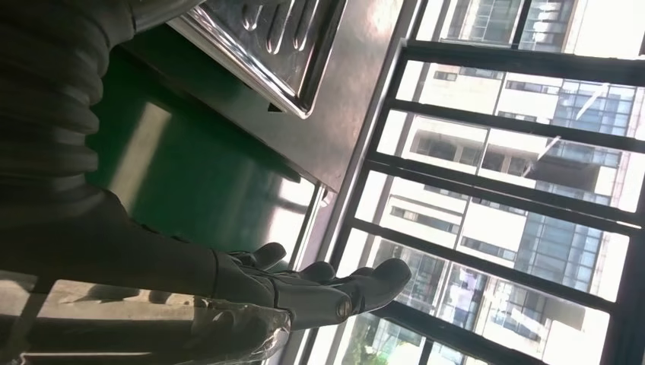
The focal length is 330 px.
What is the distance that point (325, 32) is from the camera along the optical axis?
12.70 inches

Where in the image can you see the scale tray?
(266, 38)

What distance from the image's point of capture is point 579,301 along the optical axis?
5.232 feet

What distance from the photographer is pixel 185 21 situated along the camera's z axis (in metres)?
0.193

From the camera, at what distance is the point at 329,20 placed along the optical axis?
321 millimetres
